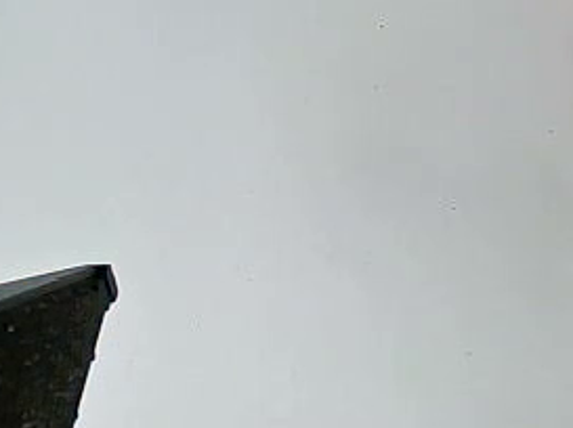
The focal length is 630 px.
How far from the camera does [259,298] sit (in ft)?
0.520

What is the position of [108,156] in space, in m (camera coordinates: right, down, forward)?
(-0.055, -0.018, 0.206)

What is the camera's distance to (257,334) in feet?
0.505

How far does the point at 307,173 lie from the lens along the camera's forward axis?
0.172 metres

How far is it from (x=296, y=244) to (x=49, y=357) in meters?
0.085

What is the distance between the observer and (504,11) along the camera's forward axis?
0.542 feet

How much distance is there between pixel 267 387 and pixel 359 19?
10.8cm

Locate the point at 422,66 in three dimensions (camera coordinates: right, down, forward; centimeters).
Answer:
(3.7, -4.0, 17.0)

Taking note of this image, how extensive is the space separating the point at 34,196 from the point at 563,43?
0.163 metres

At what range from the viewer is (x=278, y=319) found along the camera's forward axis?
153mm

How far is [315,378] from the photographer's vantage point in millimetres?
142

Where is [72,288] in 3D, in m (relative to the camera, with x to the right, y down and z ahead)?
(-0.030, 0.011, 0.092)

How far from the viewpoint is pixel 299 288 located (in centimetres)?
15.5

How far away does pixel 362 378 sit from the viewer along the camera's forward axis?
0.138 metres

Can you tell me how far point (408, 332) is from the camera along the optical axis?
13.8 centimetres
